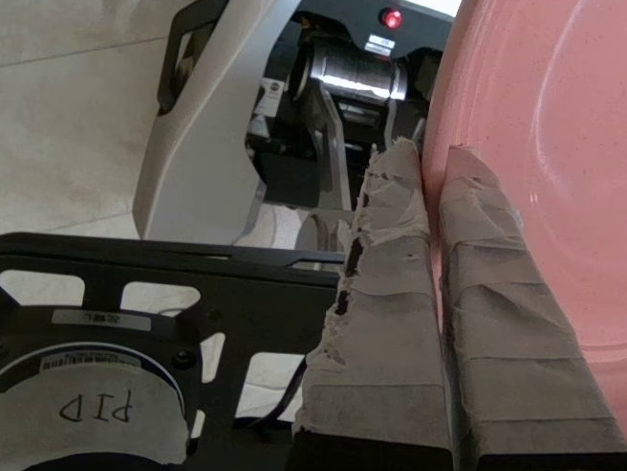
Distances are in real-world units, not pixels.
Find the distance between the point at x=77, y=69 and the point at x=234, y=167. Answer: 14.1 inches
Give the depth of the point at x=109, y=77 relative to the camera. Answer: 44.4 inches
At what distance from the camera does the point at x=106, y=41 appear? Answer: 43.0 inches
